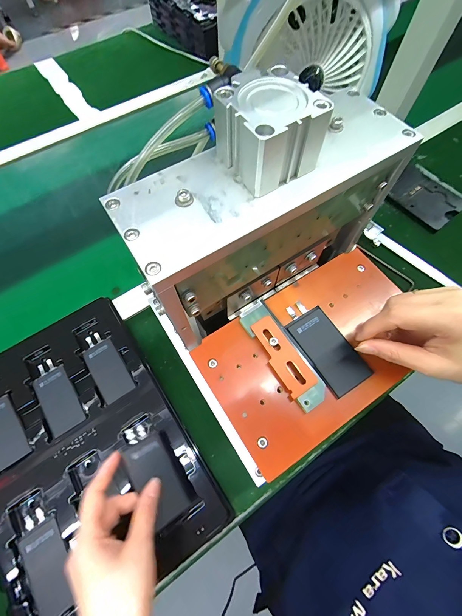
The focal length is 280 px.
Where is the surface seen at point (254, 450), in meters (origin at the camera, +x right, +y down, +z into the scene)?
(0.021, 0.126, 0.246)

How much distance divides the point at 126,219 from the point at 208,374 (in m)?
0.160

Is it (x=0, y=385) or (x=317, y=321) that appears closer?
(x=317, y=321)

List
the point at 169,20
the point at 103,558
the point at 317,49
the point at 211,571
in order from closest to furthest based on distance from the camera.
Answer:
the point at 103,558 → the point at 317,49 → the point at 211,571 → the point at 169,20

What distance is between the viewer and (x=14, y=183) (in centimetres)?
55.4

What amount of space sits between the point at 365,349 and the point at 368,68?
0.491 meters

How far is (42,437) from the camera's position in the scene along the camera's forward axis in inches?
13.49

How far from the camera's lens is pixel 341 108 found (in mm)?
231

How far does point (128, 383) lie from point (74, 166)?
477 mm

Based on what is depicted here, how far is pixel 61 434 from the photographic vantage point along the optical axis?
0.344 metres

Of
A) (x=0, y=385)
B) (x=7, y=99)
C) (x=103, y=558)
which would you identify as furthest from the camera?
(x=7, y=99)

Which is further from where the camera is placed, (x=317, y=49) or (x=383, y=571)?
(x=317, y=49)

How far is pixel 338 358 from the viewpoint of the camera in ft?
0.898

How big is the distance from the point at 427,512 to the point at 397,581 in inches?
2.29

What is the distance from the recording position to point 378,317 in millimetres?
229

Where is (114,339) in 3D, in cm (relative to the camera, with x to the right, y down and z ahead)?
(-16.5, 4.5, 39.4)

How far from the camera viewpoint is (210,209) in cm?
18.0

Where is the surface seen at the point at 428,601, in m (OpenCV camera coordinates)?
(0.118, 0.176, 0.166)

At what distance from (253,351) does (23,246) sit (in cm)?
46.8

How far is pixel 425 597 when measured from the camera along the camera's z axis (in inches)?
6.63

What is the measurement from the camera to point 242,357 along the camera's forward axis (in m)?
0.280

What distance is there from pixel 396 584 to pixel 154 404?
27.5cm

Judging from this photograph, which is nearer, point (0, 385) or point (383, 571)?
point (383, 571)
